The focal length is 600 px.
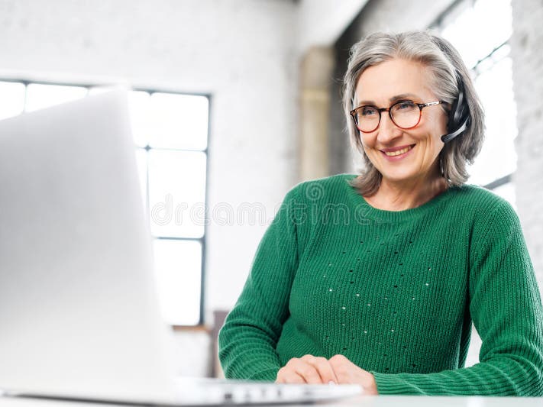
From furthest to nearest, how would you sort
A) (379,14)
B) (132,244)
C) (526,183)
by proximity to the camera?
(379,14)
(526,183)
(132,244)

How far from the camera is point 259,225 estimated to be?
6.93m

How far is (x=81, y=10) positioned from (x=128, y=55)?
28.3 inches

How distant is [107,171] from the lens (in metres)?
0.53

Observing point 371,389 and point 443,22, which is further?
point 443,22

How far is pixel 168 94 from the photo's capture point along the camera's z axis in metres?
6.95

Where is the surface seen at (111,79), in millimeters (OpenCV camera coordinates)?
(-1814, -1406, 6757)

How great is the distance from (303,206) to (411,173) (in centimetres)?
28

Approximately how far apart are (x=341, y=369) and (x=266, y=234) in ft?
1.89

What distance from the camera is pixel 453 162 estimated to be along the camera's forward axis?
1429 millimetres

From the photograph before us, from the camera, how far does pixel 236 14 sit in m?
7.12

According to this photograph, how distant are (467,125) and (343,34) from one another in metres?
6.10

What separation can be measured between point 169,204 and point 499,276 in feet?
18.4

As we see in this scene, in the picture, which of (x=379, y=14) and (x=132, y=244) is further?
(x=379, y=14)

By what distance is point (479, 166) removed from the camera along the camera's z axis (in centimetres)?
455

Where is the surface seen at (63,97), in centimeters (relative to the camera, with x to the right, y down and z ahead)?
(-238, -121, 679)

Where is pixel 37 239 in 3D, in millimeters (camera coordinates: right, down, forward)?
(-228, 35, 579)

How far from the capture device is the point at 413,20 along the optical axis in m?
5.53

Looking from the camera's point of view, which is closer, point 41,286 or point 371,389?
point 41,286

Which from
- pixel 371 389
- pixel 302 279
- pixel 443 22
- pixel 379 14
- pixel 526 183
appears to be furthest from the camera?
pixel 379 14

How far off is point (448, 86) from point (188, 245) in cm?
545

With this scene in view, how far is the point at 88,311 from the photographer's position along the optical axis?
54 centimetres

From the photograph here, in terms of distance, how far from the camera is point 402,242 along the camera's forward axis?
4.40ft
